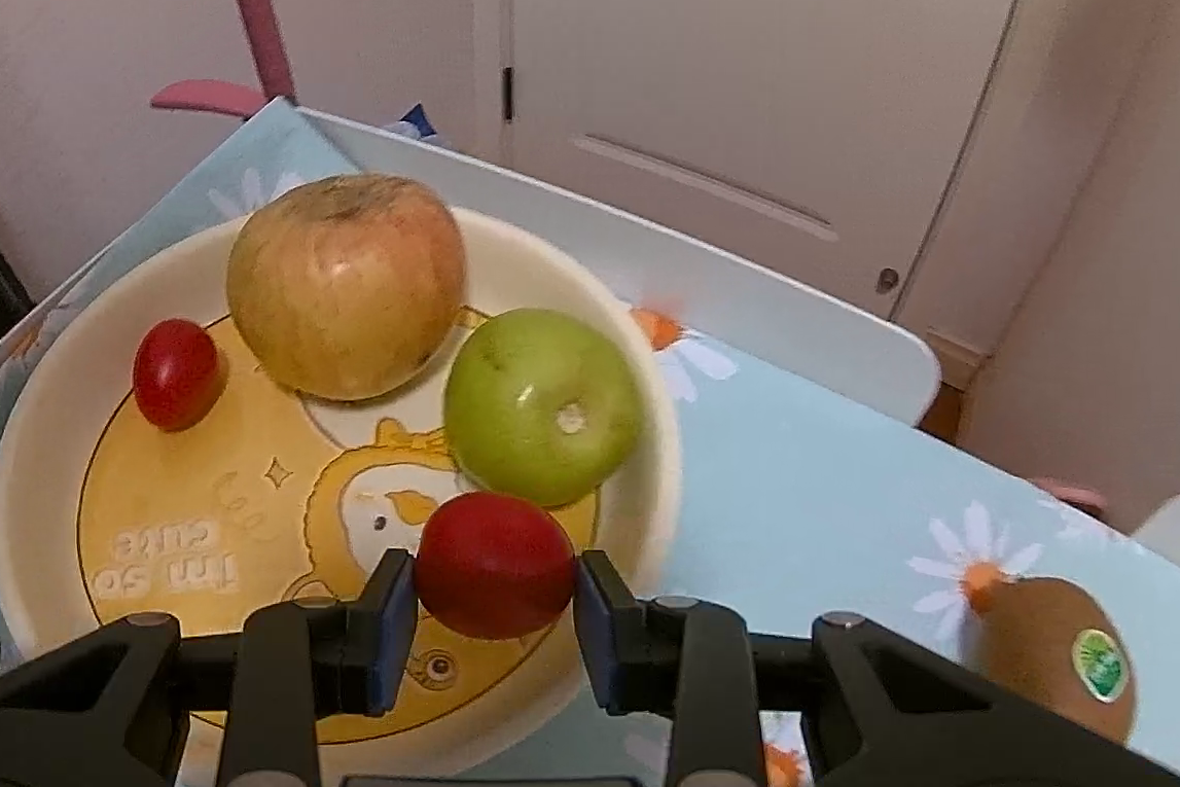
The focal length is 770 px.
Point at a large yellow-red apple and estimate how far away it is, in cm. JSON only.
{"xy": [348, 285], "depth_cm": 20.2}
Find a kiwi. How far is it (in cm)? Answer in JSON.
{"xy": [1061, 660], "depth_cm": 15.3}
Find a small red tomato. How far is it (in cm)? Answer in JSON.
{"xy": [178, 374], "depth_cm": 22.7}
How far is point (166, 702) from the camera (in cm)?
7.8
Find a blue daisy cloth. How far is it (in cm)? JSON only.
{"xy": [839, 496], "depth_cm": 22.7}
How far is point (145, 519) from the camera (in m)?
0.220
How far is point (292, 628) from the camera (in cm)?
8.9
